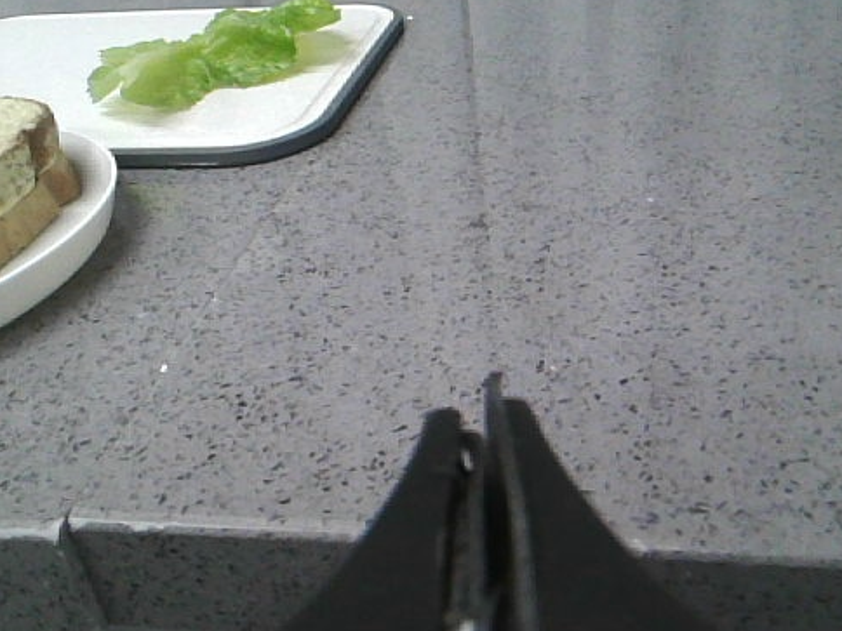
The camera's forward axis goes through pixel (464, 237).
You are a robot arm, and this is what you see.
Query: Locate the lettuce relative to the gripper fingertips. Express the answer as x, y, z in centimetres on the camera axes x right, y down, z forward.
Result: (-11.9, -13.4, 34.5)
